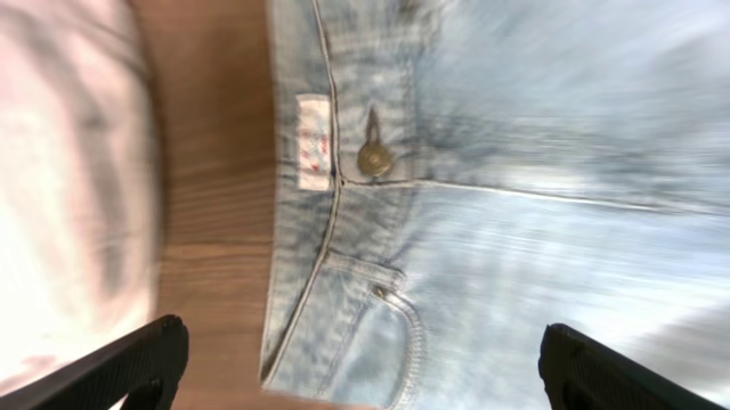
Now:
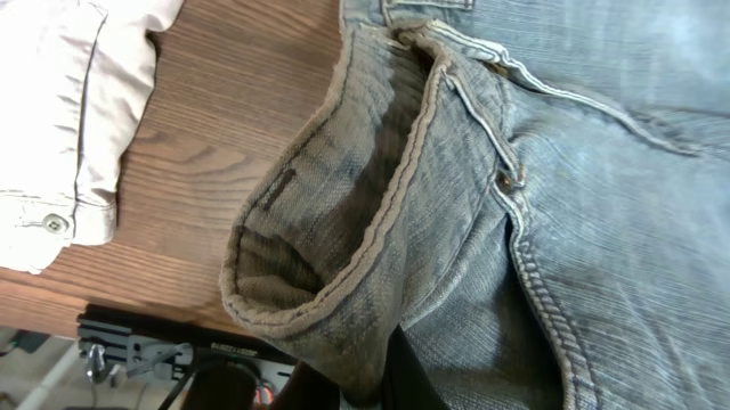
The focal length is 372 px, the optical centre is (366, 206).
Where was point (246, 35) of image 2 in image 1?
[208, 328]
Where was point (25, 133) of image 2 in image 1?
out of view
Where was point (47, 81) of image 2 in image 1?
out of view
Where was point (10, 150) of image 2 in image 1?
out of view
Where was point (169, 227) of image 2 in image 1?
out of view
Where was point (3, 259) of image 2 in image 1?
out of view
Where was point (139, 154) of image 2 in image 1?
out of view
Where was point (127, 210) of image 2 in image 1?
out of view
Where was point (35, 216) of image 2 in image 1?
out of view
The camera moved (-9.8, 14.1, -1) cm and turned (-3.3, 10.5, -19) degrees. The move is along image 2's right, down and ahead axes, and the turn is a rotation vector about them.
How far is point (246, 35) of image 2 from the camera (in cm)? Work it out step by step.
Same point in image 1: (208, 328)
Lens distortion: small
Without the rotation = (208, 328) rotated by (3.3, -10.5, 19) degrees = (91, 242)
Disparity in y = 242 - 35 = 207 px
Pixels from centre = 242 - 206 = 36 px
Depth = (focal length * move down - pixels from centre * move ahead) / disparity = (372 * 14.1 - 36 * (-1)) / 207 = (5245.2 - (-36)) / 207 = 5281.2 / 207 = 25.5 cm
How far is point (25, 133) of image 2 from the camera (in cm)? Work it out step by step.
Same point in image 1: out of view, so can't triangulate
Depth by eye ≈ 24.6 cm
